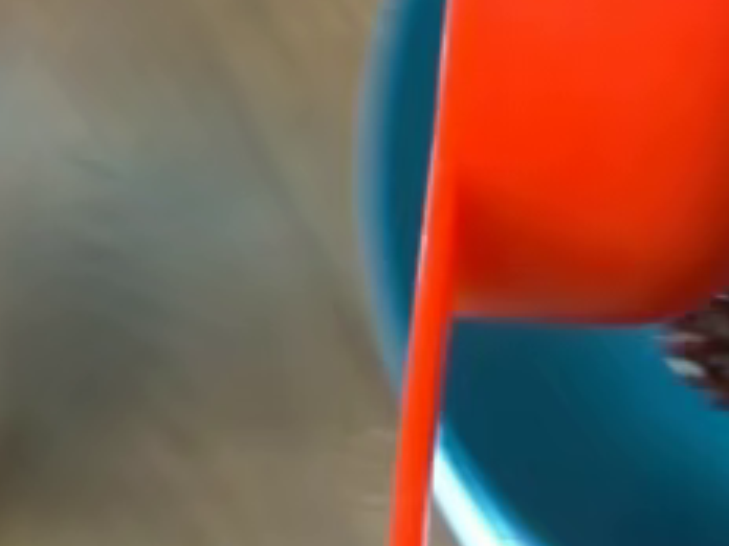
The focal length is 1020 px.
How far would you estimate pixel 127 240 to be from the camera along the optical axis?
45.5cm

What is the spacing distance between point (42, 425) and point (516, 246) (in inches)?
16.54

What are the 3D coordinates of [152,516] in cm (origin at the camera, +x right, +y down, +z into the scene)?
(-8.0, 9.3, 39.0)

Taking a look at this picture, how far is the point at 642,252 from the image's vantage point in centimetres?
9.4

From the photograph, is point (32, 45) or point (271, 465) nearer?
point (271, 465)

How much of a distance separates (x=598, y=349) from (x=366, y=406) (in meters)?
0.144

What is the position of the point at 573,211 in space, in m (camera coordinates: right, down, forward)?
(0.019, -0.005, 0.092)

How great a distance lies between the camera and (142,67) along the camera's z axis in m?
0.484

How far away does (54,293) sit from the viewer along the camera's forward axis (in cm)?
49.6

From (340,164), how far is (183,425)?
118 mm

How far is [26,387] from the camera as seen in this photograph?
19.50 inches

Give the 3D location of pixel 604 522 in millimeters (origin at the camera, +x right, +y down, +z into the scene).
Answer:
(34, 36, 142)

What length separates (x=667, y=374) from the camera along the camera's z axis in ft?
0.590

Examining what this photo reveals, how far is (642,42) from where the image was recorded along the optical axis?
0.288ft

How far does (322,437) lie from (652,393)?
0.550 ft

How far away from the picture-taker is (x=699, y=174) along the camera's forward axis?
0.090 meters

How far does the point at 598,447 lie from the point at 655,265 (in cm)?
7.5

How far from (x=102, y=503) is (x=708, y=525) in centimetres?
31.8

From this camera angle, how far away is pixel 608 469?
158 millimetres
